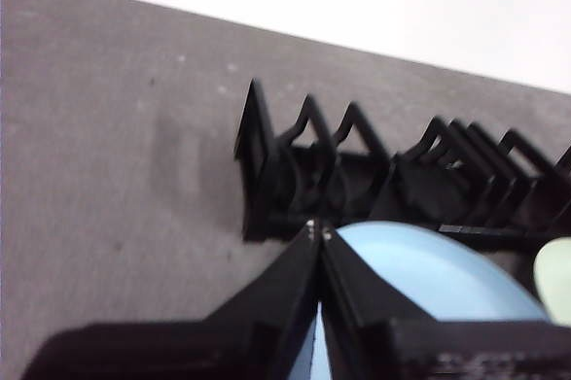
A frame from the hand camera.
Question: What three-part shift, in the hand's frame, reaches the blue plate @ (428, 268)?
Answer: 9.0 cm right, 14.8 cm down and 19.0 cm forward, gripper frame.

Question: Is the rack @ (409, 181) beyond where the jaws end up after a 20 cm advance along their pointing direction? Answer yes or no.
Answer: yes

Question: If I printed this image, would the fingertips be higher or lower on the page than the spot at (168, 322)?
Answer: In the image, the fingertips appear higher than the spot at (168, 322).

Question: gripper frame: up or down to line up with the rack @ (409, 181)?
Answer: To aim directly at the rack @ (409, 181), the end effector must shift, in its own frame, down.

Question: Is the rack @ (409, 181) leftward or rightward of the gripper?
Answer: Right for the rack @ (409, 181).

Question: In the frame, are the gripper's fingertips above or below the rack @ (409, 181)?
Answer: In the frame, the gripper's fingertips are below the rack @ (409, 181).

